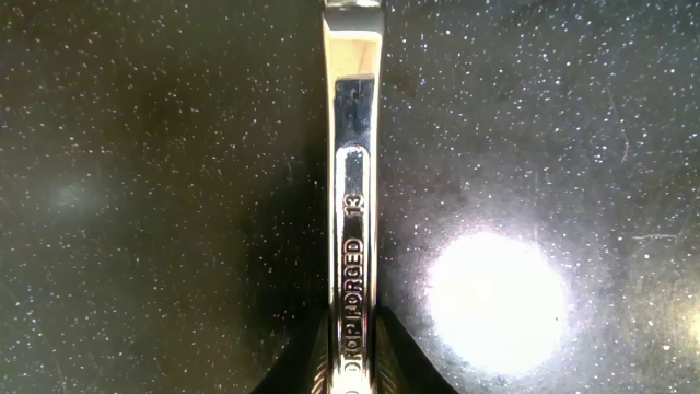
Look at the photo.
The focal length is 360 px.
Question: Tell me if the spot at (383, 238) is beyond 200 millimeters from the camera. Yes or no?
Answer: no

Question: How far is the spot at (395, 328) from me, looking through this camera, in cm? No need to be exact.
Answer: 8 centimeters

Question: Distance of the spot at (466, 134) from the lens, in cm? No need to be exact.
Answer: 9 centimeters

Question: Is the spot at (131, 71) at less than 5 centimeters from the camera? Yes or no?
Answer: no

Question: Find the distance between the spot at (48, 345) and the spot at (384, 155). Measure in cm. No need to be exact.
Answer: 11 centimeters

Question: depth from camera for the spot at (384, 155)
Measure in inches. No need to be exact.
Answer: 4 inches

